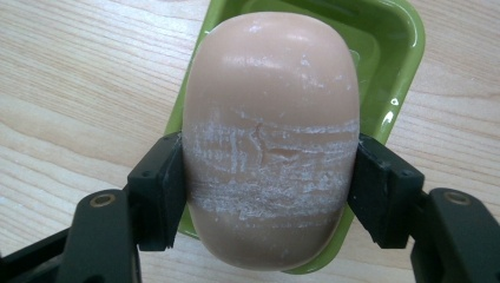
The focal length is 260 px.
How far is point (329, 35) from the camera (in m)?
0.072
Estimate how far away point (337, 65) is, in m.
0.071
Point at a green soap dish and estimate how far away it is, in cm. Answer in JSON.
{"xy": [379, 26], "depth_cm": 12.4}
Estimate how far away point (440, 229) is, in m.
0.057
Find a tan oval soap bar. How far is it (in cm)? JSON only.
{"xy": [271, 126], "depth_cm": 6.9}
